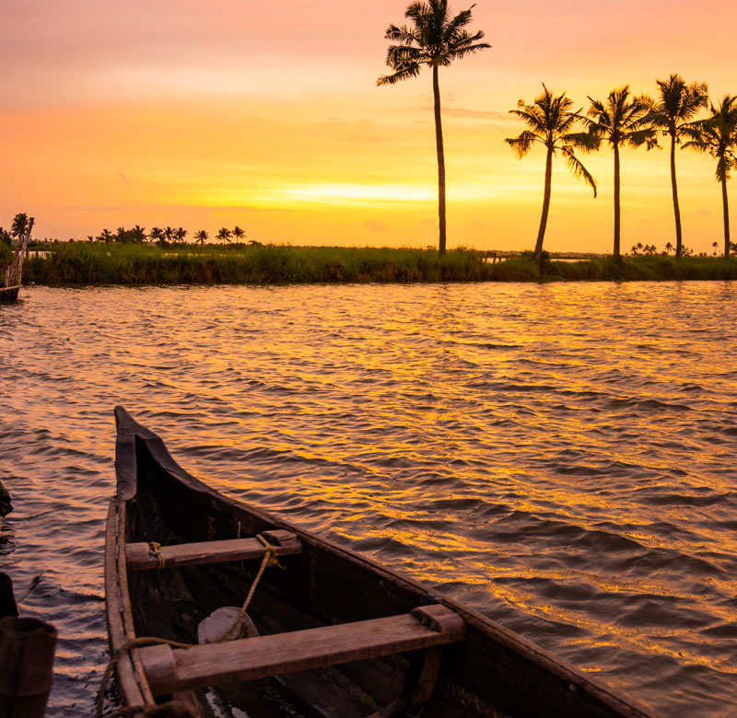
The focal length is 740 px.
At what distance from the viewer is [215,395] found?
12.8m

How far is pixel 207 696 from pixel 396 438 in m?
6.26

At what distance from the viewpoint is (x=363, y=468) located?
8617mm

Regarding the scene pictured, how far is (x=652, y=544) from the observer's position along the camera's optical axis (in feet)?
20.8

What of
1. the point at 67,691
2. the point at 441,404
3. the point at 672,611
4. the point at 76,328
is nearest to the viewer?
the point at 67,691

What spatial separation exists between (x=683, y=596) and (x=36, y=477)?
658cm

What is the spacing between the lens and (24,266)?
34.7m

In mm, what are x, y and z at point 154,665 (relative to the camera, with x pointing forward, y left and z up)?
(2941, 852, -1219)

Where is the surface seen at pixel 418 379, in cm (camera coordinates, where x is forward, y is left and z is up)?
(1425, -97, -40)

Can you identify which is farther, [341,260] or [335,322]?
[341,260]

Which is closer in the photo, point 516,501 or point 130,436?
point 130,436

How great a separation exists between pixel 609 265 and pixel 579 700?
52532mm

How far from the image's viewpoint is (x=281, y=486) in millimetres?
7969

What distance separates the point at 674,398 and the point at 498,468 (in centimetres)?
492

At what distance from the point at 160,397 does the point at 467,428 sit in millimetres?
5272

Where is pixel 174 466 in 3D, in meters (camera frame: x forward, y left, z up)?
(6.02, 1.58, -0.87)

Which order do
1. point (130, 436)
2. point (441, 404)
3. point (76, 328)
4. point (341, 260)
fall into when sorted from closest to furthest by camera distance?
point (130, 436)
point (441, 404)
point (76, 328)
point (341, 260)

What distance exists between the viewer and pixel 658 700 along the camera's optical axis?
13.8 feet

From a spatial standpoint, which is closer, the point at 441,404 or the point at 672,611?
the point at 672,611

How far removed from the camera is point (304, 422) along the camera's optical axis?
10812 mm

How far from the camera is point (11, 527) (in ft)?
21.8

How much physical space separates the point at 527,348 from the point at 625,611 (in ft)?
44.5

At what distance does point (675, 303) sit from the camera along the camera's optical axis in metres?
32.2
